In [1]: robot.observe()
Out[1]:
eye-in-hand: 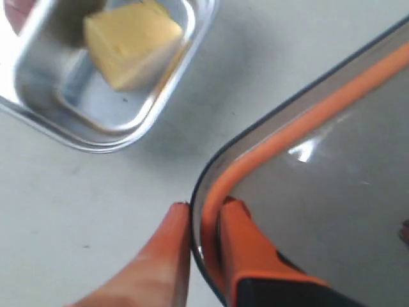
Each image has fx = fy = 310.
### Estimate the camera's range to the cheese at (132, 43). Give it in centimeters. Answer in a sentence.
The depth is 20.6 cm.

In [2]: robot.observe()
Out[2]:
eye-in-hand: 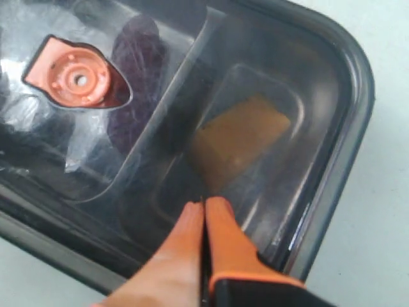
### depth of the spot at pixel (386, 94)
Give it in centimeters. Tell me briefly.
Roughly 21.5 cm from the viewpoint.

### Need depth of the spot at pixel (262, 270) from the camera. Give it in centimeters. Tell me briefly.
Around 7.2 cm.

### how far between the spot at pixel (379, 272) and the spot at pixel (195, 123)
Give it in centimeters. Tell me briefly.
About 14.8 cm apart.

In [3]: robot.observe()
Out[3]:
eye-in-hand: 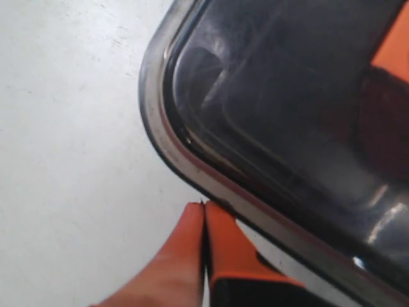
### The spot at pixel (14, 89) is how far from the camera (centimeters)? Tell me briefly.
Approximately 22.7 cm.

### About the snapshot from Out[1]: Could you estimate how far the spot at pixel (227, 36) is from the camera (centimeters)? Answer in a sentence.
The depth is 25.3 cm.

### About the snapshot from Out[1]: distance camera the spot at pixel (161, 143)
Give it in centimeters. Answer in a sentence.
Its depth is about 25.2 cm.

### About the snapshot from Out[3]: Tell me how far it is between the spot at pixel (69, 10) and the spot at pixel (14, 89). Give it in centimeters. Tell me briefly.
Close to 6.9 cm.

